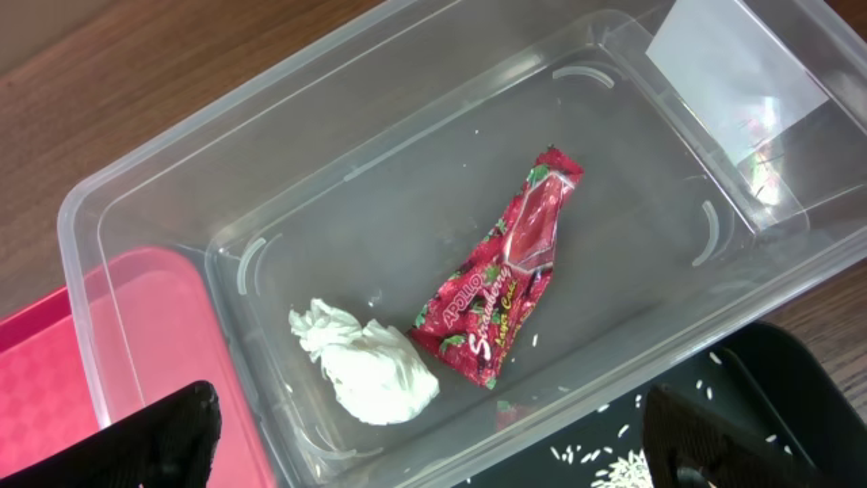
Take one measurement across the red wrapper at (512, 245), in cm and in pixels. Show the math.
Actual size ≈ 13.3 cm
Endpoints: (449, 363), (562, 153)
Size in pixels = sqrt((562 - 449)^2 + (363 - 153)^2) = 238 px
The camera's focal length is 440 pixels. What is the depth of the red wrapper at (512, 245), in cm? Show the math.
Depth = focal length * actual size / size in pixels = 440 * 13.3 / 238 = 24.6 cm
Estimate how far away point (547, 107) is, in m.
0.278
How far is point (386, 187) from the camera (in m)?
0.282
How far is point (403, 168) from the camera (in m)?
0.283
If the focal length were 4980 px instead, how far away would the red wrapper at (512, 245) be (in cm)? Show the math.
Depth = focal length * actual size / size in pixels = 4980 * 13.3 / 238 = 278.3 cm
